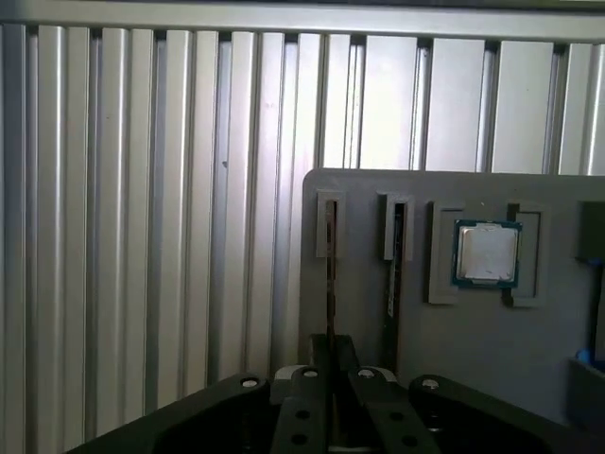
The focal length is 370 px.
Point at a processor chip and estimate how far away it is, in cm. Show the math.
Location: (486, 245)
Edges: (484, 287), (488, 221)
Apparent size = sqrt((488 - 484)^2 + (287 - 221)^2) = 66 px
Real size: about 3.6 cm
Depth = focal length * real size / apparent size = 370 * 3.6 / 66 = 20.2 cm
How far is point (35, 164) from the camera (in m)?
0.230
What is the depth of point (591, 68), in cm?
21.4
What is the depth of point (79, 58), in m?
0.226
